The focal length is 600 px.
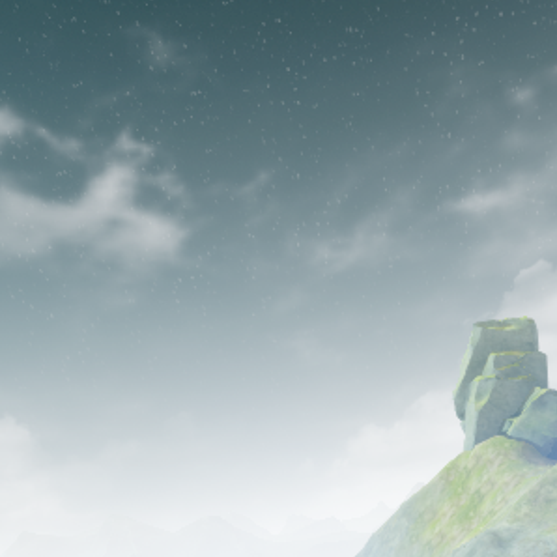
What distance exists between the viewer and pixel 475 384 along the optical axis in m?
65.0

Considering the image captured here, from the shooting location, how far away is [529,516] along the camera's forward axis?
1459 inches

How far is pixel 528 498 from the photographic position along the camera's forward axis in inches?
1539

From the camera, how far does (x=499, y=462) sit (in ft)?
175

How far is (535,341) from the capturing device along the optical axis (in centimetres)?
6694

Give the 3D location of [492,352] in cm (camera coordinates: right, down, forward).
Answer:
(2293, 864, 6658)

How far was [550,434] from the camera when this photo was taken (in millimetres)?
55421

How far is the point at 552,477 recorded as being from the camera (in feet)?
130

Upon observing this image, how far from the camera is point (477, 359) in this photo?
66.7 meters

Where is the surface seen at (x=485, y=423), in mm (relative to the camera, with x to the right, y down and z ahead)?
(20703, 15122, 60822)

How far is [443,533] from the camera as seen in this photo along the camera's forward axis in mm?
50098
